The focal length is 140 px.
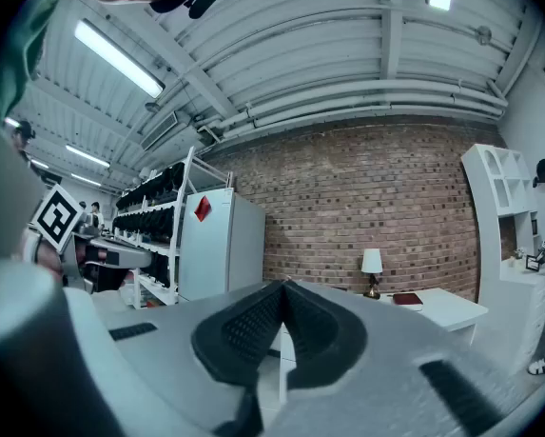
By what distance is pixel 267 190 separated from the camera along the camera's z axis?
1523 millimetres

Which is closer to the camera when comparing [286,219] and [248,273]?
[248,273]

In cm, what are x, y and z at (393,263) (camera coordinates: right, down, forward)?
(95.8, 37.4, 91.0)

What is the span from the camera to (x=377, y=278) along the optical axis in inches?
37.36

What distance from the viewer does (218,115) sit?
5.066ft

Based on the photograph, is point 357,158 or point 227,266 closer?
point 227,266

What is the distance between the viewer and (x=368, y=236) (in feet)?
3.398

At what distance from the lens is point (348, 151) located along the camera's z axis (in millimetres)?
1215

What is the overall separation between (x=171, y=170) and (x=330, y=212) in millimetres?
1483

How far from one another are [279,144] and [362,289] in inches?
67.56

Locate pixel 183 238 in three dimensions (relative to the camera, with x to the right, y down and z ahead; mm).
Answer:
(-718, 164, 1069)

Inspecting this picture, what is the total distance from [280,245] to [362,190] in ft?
2.978

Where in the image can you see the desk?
(447, 307)

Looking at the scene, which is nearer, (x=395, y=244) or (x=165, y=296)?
(x=395, y=244)

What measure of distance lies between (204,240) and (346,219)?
1.134 m

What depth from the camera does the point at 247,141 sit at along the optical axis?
181.6 cm

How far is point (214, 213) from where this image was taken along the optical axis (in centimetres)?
95.9

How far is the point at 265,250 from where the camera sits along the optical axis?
4.629 ft
